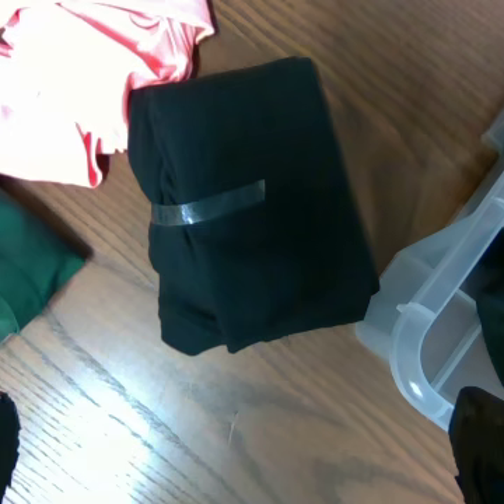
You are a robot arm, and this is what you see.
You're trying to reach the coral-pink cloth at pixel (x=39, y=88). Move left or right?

left

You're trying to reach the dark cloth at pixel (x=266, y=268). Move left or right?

right

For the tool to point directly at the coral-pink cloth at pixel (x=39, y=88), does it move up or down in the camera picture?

up

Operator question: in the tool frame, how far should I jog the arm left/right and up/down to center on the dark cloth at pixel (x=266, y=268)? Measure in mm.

right by 25, then down by 55

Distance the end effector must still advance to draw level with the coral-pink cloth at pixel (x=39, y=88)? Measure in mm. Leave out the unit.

239

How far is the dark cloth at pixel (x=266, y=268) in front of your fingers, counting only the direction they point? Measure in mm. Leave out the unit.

168

